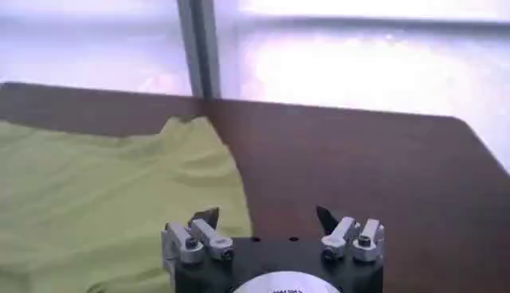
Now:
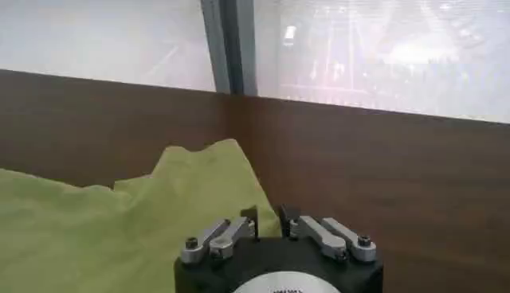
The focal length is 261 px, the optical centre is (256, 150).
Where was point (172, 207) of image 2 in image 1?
[136, 186]
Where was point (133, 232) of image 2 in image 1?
[113, 200]
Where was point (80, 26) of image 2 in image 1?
[60, 82]
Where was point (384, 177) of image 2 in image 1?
[258, 161]
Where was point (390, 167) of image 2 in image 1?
[262, 157]
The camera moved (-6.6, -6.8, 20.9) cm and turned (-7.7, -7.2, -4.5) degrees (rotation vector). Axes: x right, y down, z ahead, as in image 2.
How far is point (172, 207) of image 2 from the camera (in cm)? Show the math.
Same point in image 1: (136, 186)
Lens distortion: small
With the camera's turn undone = (136, 186) rotated by (7.7, 7.2, 4.5) degrees = (173, 142)
Parallax in y = 142 − 207 = -65 px
Pixels from centre = 142 − 150 = -8 px
Depth = (focal length × move down − pixels from centre × move ahead) ÷ parallax = (261 × (-6.8) − (-8) × 20.9) ÷ (-65) = (-1774.8 − (-167.2)) ÷ (-65) = -1607.6 ÷ (-65) = 24.7 cm
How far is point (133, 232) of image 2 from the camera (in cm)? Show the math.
Same point in image 1: (113, 200)
Lens distortion: small
With the camera's turn undone = (113, 200) rotated by (7.7, 7.2, 4.5) degrees = (153, 153)
Parallax in y = 153 − 232 = -79 px
Pixels from centre = 153 − 150 = 3 px
Depth = (focal length × move down − pixels from centre × move ahead) ÷ parallax = (261 × (-6.8) − 3 × 20.9) ÷ (-79) = (-1774.8 − 62.7) ÷ (-79) = -1837.5 ÷ (-79) = 23.3 cm
